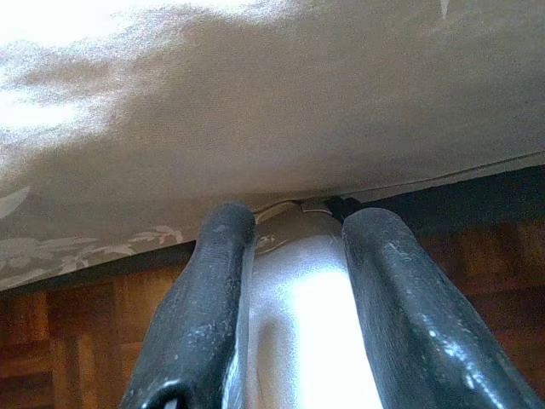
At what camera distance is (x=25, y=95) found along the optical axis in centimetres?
11.6

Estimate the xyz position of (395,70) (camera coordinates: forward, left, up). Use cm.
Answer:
(11.3, -4.1, 4.5)

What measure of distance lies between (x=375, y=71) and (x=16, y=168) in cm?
14.2

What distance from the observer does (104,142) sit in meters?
0.13

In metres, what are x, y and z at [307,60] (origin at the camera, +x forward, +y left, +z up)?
(0.107, -0.011, 0.045)

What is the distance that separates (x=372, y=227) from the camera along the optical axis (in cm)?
8.3

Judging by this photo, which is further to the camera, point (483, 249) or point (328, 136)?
point (483, 249)

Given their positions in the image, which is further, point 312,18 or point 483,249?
point 483,249

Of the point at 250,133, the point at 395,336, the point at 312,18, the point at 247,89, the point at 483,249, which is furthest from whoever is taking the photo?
the point at 483,249

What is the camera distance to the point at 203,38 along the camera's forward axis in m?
0.10

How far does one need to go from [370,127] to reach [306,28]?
0.192 ft

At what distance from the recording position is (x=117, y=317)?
2.137ft

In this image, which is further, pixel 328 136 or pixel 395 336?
pixel 328 136

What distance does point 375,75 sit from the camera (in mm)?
115

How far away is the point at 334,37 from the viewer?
0.331 ft

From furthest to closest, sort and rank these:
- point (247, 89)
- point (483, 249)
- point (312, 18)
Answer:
1. point (483, 249)
2. point (247, 89)
3. point (312, 18)

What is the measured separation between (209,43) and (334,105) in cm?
5.0

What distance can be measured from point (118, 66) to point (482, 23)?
0.370 feet

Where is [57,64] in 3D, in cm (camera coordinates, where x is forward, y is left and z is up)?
(10.9, 6.9, 4.5)

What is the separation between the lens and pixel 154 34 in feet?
0.33

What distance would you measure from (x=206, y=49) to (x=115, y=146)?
2.31 inches

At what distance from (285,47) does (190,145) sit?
59 mm

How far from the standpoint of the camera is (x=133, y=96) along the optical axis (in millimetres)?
118
